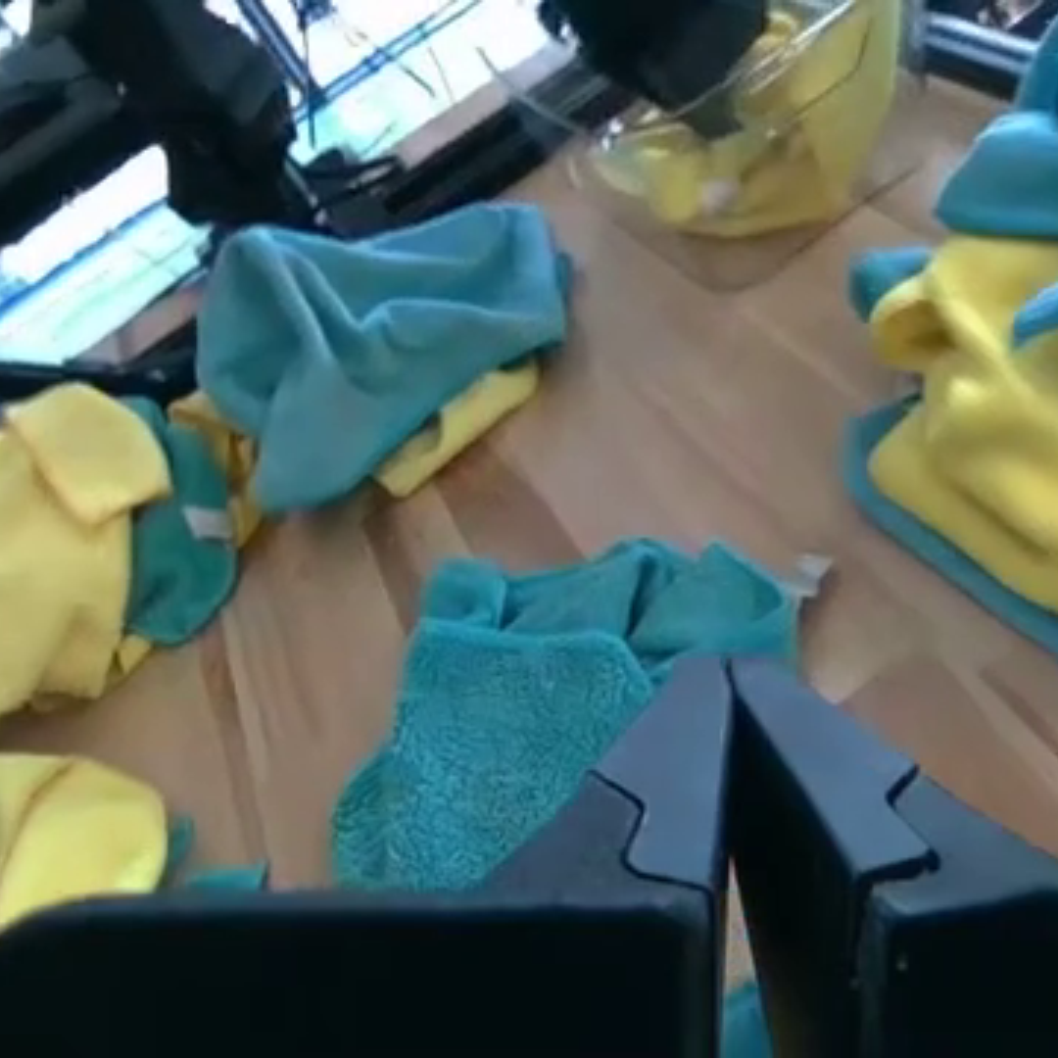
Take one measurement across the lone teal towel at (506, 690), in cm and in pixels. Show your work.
True size ≈ 17.3 cm
Endpoints: (333, 819), (692, 553)
Apparent size = √((692 - 333)² + (819 - 553)²) = 447 px
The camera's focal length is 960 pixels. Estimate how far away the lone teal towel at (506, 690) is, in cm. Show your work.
Distance from the camera = focal length × true size / apparent size = 960 × 17.3 / 447 = 37.2 cm
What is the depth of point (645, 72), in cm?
43.9
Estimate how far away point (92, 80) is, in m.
1.03
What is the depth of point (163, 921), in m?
0.03
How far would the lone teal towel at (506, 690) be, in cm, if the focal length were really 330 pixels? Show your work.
Distance from the camera = focal length × true size / apparent size = 330 × 17.3 / 447 = 12.8 cm
